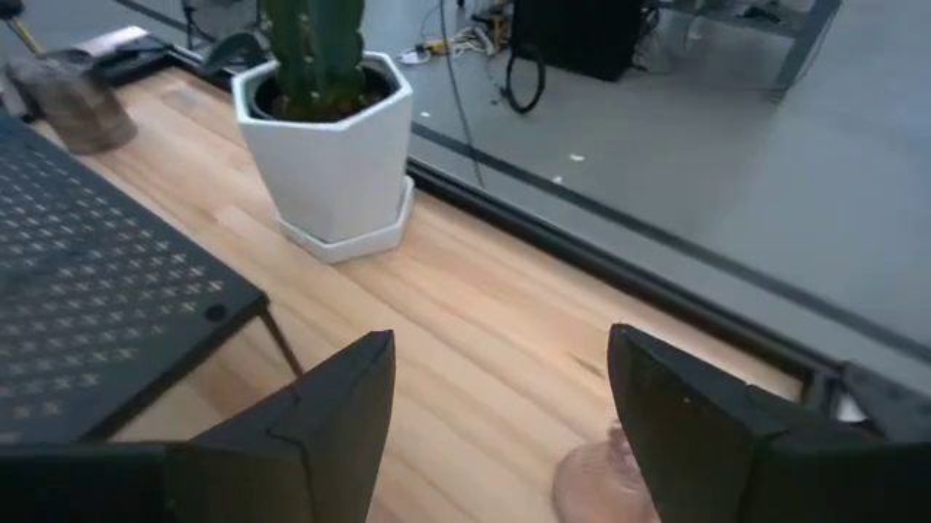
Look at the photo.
Only counting the approach direction, the white pot at pixel (330, 164) is forward of the fingertip plane by 10.1 inches.
The off-center distance of the white pot at pixel (330, 164) from the gripper centerline is 4.2 inches left.
The up/down offset of the white pot at pixel (330, 164) from the tool axis, in the gripper's frame, is 0.1 inches up.
